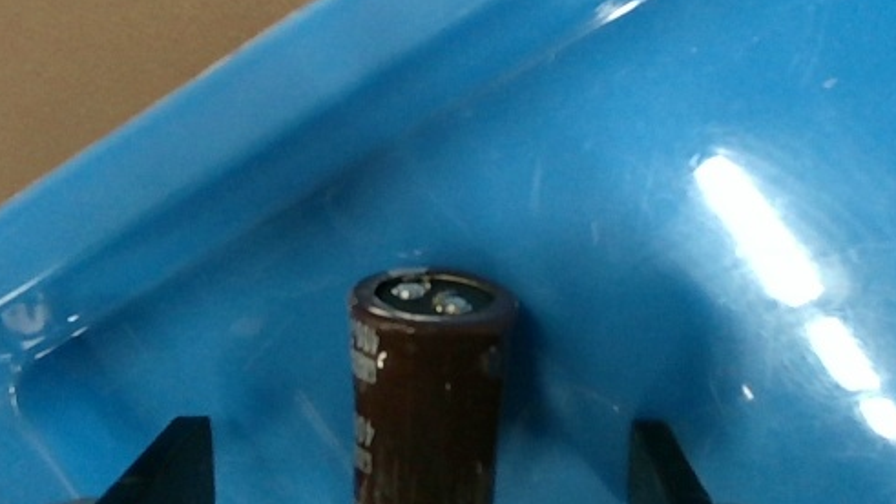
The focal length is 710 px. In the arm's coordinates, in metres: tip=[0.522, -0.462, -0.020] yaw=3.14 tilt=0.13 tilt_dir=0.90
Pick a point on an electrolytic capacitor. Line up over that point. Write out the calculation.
Electrolytic capacitor: at (424, 448)
Going straight down, the gripper lands at: (421, 458)
Offset right in the image ≈ 0.008 m
Offset up in the image ≈ 0.028 m
Image right, in the arm's axes = (cos(yaw), sin(yaw)) = (cos(3.14), sin(3.14)) = (-1.000, 0.002)
Image up, in the arm's axes = (-sin(yaw), cos(yaw)) = (-0.002, -1.000)
Move = offset right × image right + offset up × image up = 0.008 × (-1.000, 0.002) + 0.028 × (-0.002, -1.000) = (-0.008, -0.028) m
Target = tip + move = (0.522, -0.462) + (-0.008, -0.028) = (0.514, -0.490) m
Length of the move = √((-0.008)² + (-0.028)²) = 0.029 m
Lined up to begin with (within 0.02 m)? 0.029 ≥ 0.02, so no
